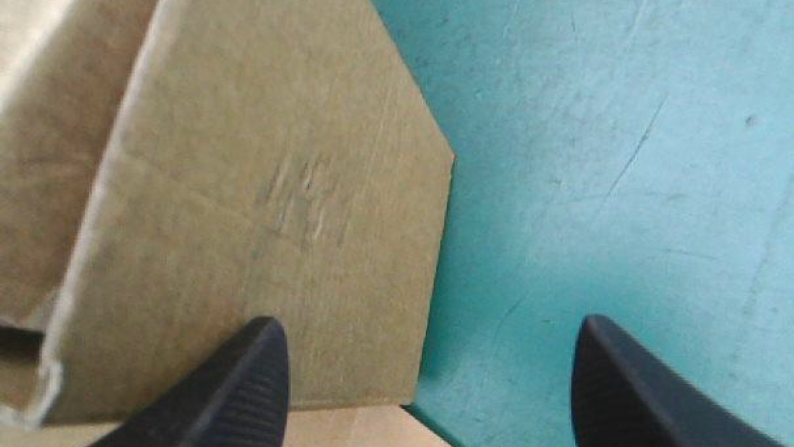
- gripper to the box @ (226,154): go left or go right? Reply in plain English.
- Should be left.
